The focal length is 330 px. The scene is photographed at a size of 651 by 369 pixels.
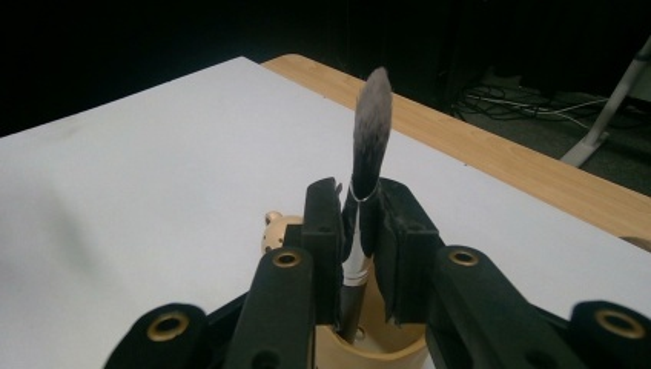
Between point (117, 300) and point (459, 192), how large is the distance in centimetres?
28.5

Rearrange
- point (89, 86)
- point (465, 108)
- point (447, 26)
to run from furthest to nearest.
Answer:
point (465, 108) > point (447, 26) > point (89, 86)

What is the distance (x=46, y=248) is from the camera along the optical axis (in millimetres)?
265

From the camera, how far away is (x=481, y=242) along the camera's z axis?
0.261 meters

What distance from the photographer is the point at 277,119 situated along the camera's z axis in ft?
1.318

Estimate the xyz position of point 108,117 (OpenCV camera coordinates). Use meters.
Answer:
(-0.271, -0.083, 0.414)

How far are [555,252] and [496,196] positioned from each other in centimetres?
6.5

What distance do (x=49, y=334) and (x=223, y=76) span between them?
0.382 meters

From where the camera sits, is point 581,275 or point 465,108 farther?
point 465,108

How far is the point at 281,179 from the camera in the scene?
322 millimetres

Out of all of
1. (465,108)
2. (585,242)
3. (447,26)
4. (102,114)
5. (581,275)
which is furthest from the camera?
(465,108)

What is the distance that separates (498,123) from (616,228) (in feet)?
4.757

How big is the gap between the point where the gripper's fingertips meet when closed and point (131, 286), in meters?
0.206

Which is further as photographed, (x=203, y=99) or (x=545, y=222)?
(x=203, y=99)

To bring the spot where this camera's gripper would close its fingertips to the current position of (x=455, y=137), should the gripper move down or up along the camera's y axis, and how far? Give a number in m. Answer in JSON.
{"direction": "up", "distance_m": 0.062}

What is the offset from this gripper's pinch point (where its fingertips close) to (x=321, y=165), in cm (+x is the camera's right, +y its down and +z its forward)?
(-1.2, -2.6, 22.4)

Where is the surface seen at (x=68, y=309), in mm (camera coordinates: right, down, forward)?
(-175, 86, 226)

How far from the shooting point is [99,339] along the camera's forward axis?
0.693 ft

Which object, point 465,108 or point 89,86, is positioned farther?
point 465,108

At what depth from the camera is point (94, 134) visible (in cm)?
38.5

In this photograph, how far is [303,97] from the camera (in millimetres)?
439

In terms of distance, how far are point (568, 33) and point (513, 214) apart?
1.672 metres

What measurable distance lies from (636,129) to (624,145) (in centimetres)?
17.0

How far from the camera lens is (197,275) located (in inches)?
9.62

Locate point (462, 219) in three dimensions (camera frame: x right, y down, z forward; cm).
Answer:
(11.5, 2.9, 27.9)

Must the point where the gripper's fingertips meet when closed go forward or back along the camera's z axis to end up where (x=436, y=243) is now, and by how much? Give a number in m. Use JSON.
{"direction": "back", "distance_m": 0.038}

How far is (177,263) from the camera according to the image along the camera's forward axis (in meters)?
0.252
